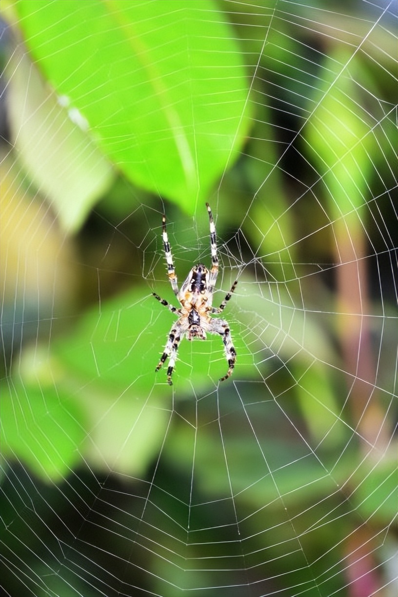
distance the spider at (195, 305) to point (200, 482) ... 3.8 cm
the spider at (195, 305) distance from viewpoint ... 11.9 cm
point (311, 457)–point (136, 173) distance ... 4.4 cm
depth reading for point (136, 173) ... 7.7 cm
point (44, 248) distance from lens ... 8.2 cm
